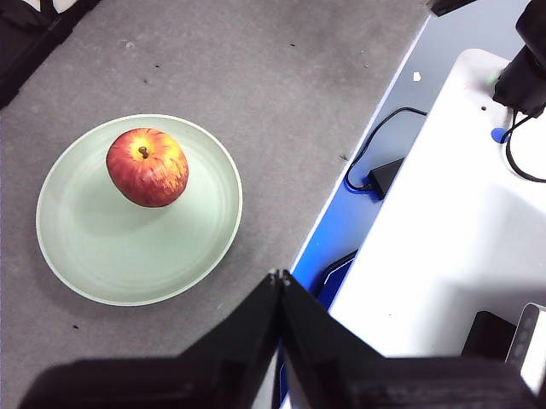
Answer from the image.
1. Grasp planning: width of the green plate?
[1] 20 centimetres
[2] 43 centimetres
1
2. Tell me if the apple would slide into a 5 centimetres opening without touching the sides.
[1] No
[2] Yes
1
